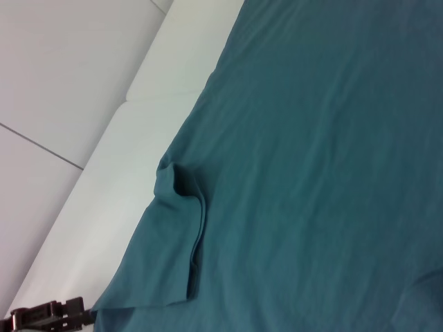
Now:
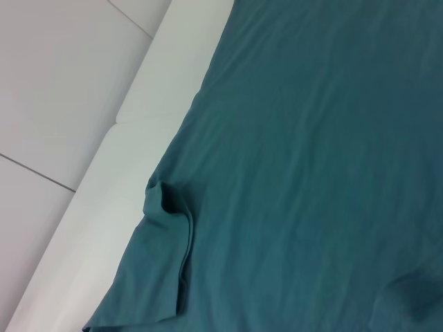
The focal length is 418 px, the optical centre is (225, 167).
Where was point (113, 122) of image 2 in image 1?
[122, 100]
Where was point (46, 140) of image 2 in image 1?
[55, 116]
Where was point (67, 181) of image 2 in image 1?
[75, 158]
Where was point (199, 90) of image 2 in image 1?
[214, 69]
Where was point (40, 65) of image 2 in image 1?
[50, 37]
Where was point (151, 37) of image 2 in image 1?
[163, 12]
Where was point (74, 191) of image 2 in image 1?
[82, 168]
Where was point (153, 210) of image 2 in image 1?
[164, 192]
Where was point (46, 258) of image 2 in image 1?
[53, 235]
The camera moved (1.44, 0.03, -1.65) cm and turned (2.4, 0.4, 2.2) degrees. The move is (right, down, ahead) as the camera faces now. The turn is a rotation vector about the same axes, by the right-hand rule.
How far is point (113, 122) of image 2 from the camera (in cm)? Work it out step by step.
Same point in image 1: (122, 100)
Lens distortion: small
With the camera's turn undone = (122, 100) rotated by (-2.4, -0.4, -2.2) degrees = (117, 122)
Parallax in x = 117 − 113 = 4 px, too small to triangulate
Depth by eye ≈ 89.3 cm
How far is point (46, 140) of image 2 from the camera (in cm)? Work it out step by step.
Same point in image 1: (55, 116)
Lens distortion: small
With the camera's turn undone = (55, 116) rotated by (-2.4, -0.4, -2.2) degrees = (51, 140)
Parallax in x = 51 − 46 = 5 px, too small to triangulate
Depth by eye ≈ 81.6 cm
